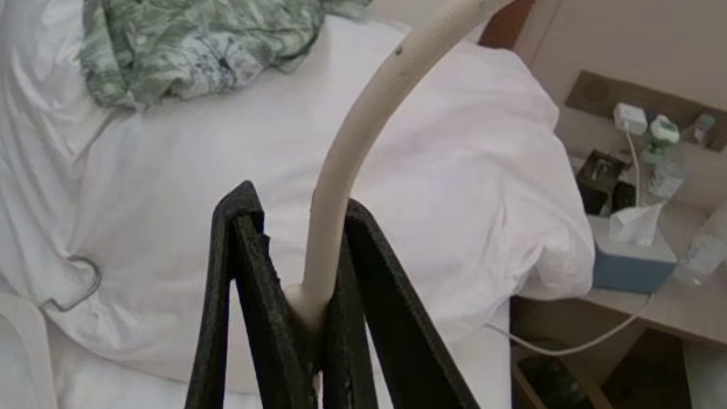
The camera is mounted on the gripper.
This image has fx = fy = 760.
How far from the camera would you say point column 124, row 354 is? It's 95.7 cm away.
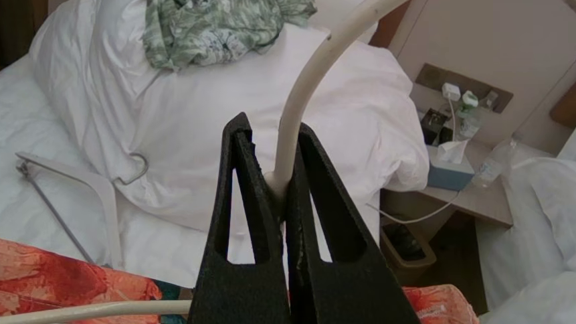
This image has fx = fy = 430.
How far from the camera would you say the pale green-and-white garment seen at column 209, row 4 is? It's 95.3 cm away.
